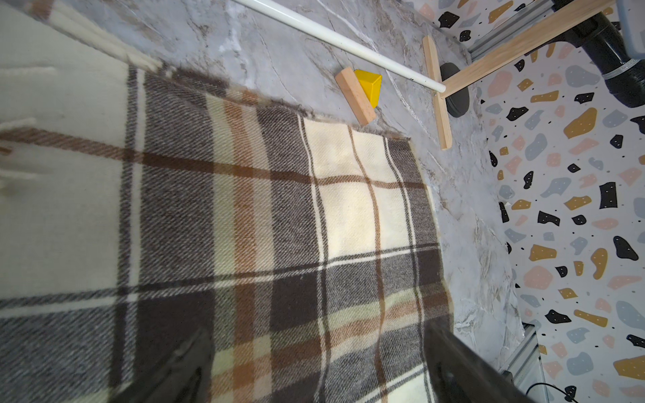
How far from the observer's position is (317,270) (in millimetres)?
212

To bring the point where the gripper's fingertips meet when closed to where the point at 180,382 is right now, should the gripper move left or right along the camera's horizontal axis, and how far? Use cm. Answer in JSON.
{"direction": "left", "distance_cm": 4.6}

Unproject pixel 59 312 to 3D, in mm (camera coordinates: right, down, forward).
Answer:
(-126, 47, 110)

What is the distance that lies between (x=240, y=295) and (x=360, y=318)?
0.422ft

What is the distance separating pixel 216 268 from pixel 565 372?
0.844m

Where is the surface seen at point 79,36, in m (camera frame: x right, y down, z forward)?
(-0.161, -0.110, 0.152)

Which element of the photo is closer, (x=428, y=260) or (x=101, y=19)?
(x=101, y=19)

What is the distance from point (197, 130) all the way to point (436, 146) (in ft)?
1.368

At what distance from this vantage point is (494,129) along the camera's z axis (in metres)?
0.625

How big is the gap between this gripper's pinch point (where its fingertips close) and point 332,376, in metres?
0.149

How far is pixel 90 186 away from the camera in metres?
0.123

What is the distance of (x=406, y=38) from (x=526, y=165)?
446 mm

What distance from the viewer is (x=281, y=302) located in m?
0.190

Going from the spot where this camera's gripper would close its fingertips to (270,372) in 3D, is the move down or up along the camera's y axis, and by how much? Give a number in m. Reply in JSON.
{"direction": "down", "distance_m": 0.070}

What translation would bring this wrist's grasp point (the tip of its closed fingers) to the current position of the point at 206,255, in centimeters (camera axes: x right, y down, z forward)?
(-7.8, -2.0, 6.2)

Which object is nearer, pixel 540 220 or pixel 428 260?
pixel 428 260

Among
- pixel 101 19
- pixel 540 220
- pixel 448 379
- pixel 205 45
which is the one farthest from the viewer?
pixel 540 220

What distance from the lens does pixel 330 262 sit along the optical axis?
8.75 inches

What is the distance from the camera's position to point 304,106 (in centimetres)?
26.6

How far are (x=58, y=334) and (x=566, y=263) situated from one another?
83.4cm

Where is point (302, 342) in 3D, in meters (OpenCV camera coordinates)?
(-0.014, 0.108, 0.195)

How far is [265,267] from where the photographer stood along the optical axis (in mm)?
183

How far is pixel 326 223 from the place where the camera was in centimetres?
22.4

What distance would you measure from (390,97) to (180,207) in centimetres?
34.7

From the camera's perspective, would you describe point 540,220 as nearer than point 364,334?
No

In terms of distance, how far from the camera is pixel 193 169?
0.159m

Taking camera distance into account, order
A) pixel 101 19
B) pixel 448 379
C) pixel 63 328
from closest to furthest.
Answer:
pixel 448 379 < pixel 63 328 < pixel 101 19
